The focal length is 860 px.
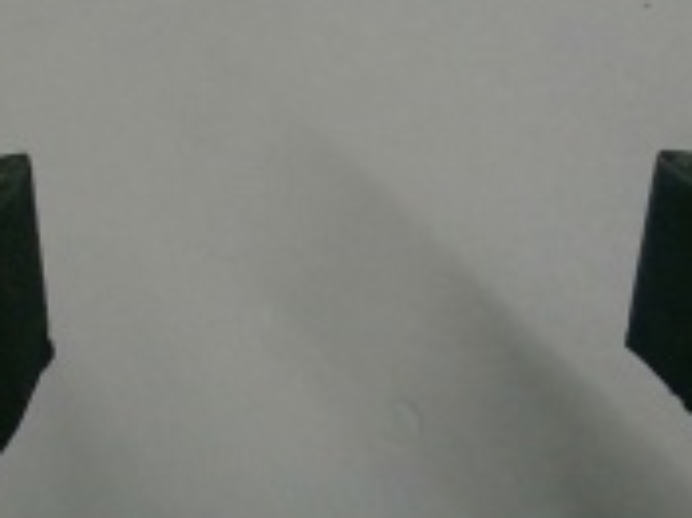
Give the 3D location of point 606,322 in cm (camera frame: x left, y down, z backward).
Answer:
(-4.1, 1.0, -14.0)

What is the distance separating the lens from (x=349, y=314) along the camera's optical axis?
5.86 inches

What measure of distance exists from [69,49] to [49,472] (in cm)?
9.3

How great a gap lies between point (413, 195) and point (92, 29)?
8.5 cm

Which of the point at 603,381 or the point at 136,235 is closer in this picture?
the point at 603,381

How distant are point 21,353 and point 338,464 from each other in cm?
6.1

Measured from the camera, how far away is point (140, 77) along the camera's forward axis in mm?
178

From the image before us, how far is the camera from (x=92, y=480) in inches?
5.69

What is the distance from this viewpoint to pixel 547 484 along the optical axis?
132 mm

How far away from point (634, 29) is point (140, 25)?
0.332 feet

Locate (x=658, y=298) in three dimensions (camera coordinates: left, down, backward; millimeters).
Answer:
(-35, 4, -101)

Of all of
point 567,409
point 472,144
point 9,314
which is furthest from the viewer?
point 472,144

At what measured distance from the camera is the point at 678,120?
0.500 ft

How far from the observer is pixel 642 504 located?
0.129 m

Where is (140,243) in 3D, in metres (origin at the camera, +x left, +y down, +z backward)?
(0.039, -0.003, -0.162)

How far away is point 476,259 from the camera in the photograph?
0.149m

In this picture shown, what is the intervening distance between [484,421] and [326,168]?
0.179ft

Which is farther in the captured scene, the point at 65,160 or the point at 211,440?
the point at 65,160

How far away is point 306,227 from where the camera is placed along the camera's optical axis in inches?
6.18

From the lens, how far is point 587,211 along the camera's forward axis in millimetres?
149

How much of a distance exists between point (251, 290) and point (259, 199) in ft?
0.060

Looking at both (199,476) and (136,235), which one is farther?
(136,235)

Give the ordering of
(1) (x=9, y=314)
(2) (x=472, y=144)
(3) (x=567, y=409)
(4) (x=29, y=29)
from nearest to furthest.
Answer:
(1) (x=9, y=314) < (3) (x=567, y=409) < (2) (x=472, y=144) < (4) (x=29, y=29)
